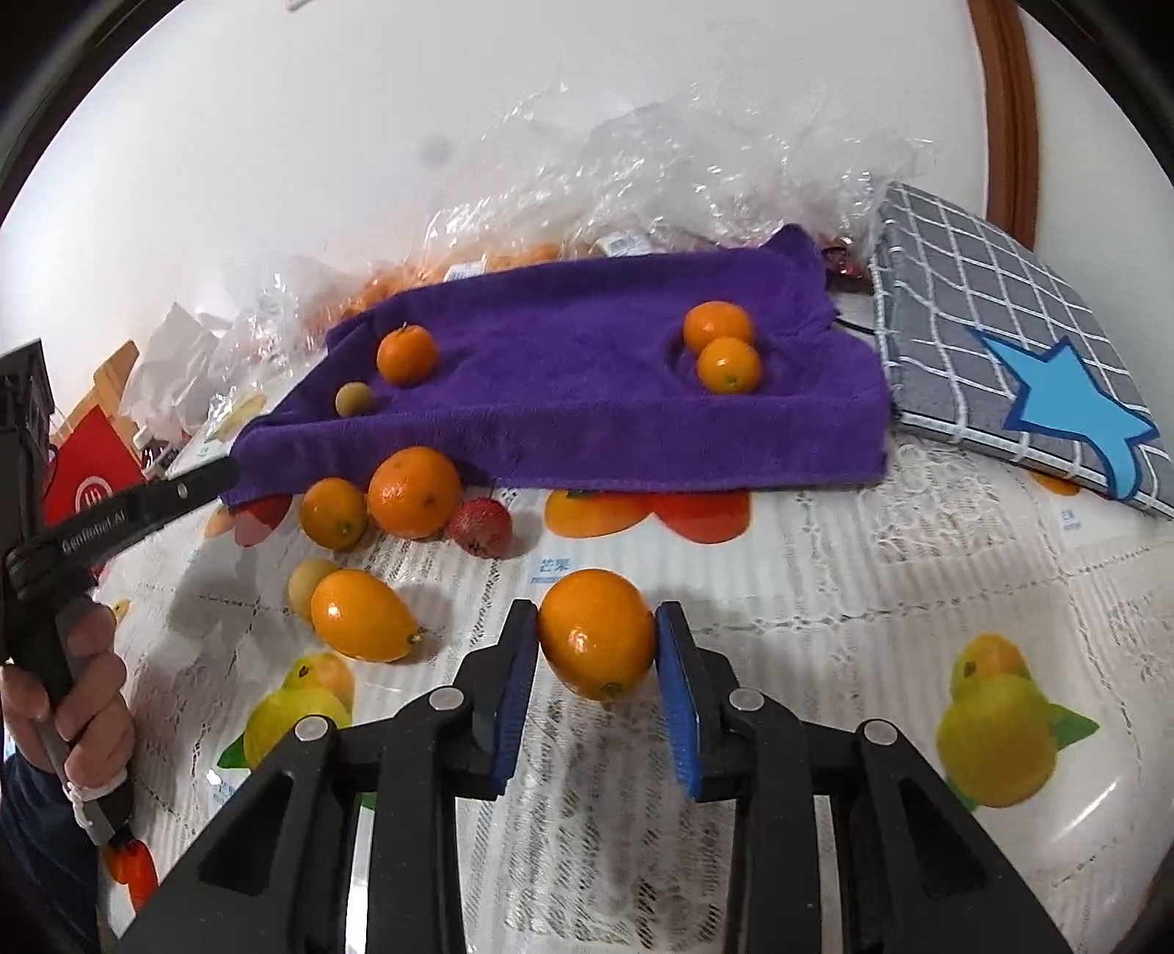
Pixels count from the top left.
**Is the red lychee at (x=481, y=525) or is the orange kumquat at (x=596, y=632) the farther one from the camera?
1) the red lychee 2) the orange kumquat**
1

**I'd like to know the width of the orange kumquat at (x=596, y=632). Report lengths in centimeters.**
2.9 centimeters

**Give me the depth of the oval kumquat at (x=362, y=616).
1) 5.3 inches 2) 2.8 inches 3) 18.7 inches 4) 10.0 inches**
1

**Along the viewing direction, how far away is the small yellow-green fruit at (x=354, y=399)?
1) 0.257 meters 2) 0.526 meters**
1

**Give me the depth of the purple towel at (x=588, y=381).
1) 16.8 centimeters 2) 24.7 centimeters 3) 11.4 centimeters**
2

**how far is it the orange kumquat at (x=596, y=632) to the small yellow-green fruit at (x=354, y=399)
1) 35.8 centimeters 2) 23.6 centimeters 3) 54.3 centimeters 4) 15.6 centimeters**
2

